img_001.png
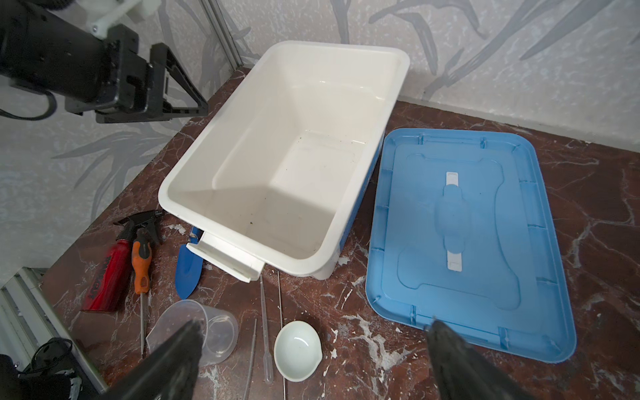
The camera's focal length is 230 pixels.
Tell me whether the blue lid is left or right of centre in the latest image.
Right.
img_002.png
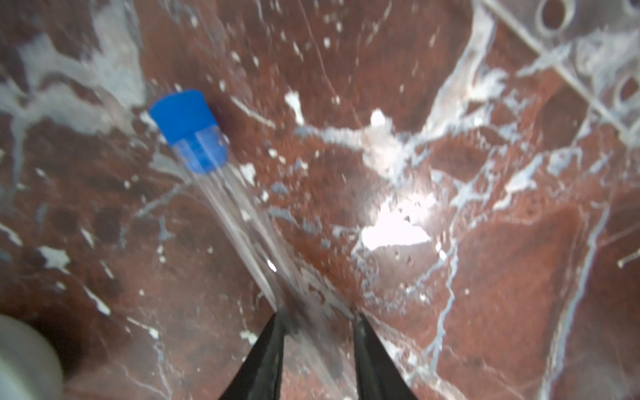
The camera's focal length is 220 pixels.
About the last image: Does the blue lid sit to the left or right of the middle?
Left.
